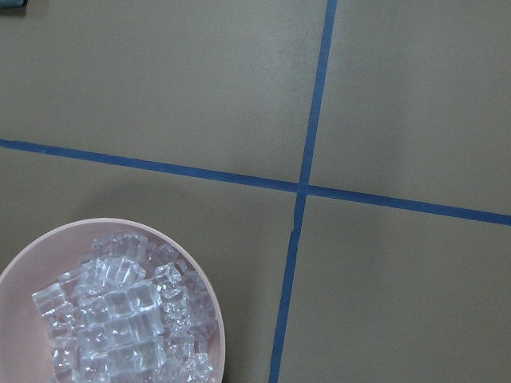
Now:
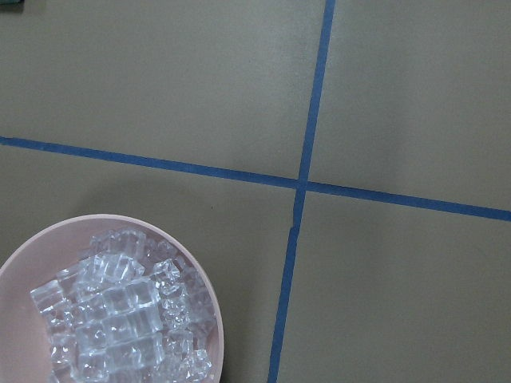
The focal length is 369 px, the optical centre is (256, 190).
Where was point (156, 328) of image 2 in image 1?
[158, 331]
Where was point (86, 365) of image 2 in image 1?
[88, 369]
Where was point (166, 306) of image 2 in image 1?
[167, 310]
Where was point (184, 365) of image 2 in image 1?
[185, 368]
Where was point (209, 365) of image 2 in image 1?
[210, 368]
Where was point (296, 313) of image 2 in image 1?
[297, 317]
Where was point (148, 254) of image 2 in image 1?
[149, 258]
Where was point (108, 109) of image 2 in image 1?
[110, 113]
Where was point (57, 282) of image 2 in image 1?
[58, 285]
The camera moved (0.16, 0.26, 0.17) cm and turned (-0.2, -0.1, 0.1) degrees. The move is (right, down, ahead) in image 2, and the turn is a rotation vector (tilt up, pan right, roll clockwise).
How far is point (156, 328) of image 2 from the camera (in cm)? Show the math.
Same point in image 1: (158, 331)
Lens distortion: small
Corrected for the turn = (158, 331) rotated by (0.2, 0.1, -0.1) degrees = (159, 330)
Shift in x = 159 − 156 = 3 px, too small to triangulate
Depth ≈ 32.7 cm
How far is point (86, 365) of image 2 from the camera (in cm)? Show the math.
Same point in image 1: (88, 369)
Lens distortion: small
Corrected for the turn = (88, 369) rotated by (0.2, 0.1, -0.1) degrees = (89, 368)
Shift in x = 89 − 86 = 3 px, too small to triangulate
Depth ≈ 32.6 cm
